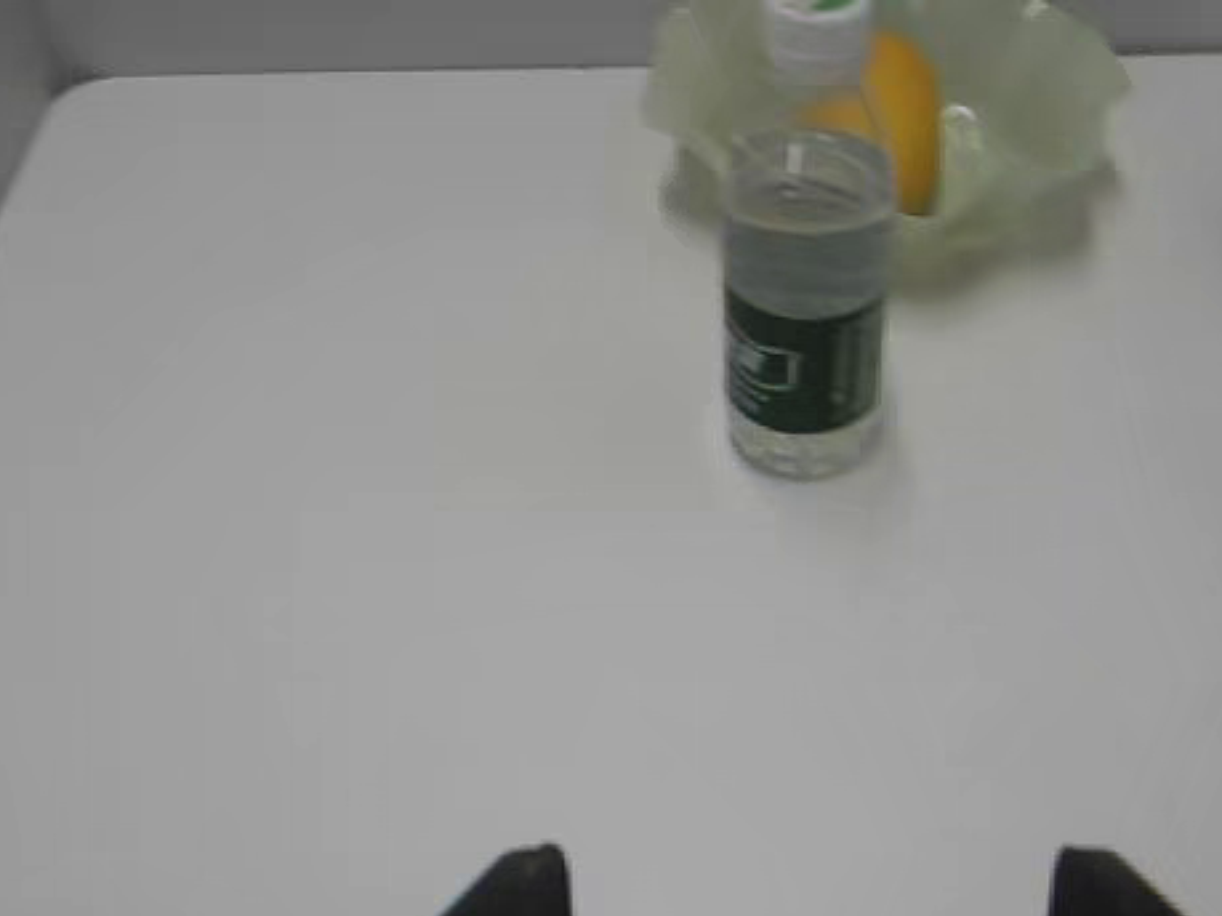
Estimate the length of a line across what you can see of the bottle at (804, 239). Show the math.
Actual size ≈ 5.3 cm
Edge pixels: (725, 239), (890, 239)
Apparent size = 890 - 725 = 165 px
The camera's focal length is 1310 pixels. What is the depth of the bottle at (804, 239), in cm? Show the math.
Depth = focal length * actual size / apparent size = 1310 * 5.3 / 165 = 42.1 cm
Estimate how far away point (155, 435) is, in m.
0.494
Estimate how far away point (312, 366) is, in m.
0.522
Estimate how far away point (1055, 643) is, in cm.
43.7
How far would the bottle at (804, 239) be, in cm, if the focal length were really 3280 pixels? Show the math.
Depth = focal length * actual size / apparent size = 3280 * 5.3 / 165 = 105.4 cm
